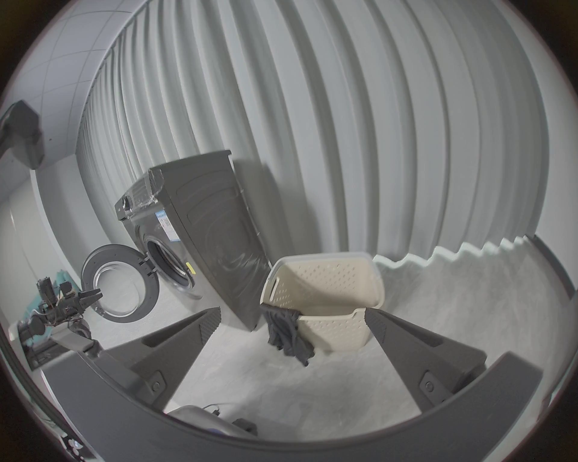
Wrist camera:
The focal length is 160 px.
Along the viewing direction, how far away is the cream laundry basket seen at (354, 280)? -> approx. 24.3 in
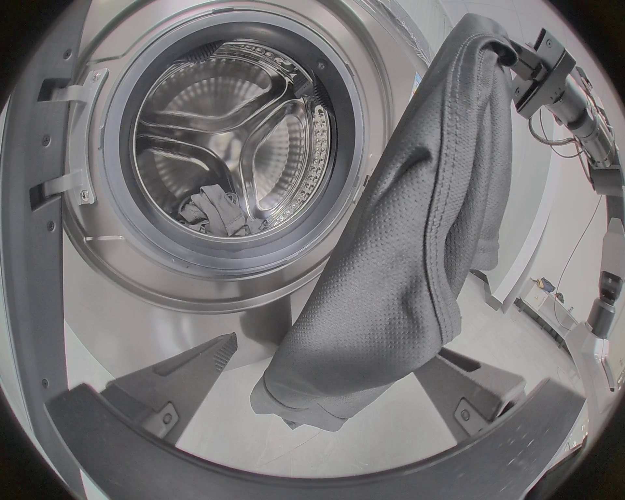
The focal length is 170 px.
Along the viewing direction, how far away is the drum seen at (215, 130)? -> approx. 12.4 in
